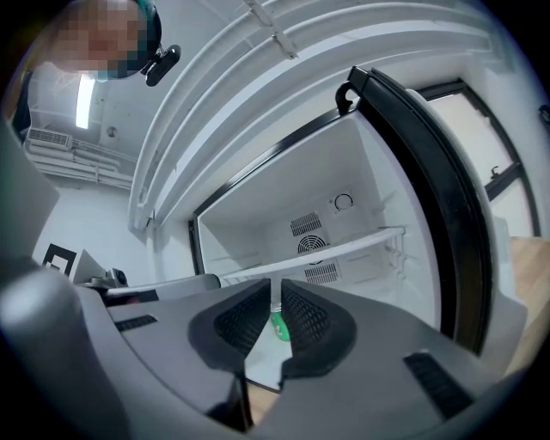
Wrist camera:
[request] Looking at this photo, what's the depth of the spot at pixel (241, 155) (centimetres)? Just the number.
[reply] 87.0
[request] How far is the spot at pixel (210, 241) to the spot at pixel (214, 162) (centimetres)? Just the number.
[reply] 92.8
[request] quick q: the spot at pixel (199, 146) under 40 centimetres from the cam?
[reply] No.
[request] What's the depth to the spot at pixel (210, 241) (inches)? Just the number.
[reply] 11.6
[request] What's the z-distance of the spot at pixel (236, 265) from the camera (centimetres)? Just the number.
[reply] 32.6
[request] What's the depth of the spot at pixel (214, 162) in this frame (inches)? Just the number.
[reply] 38.6
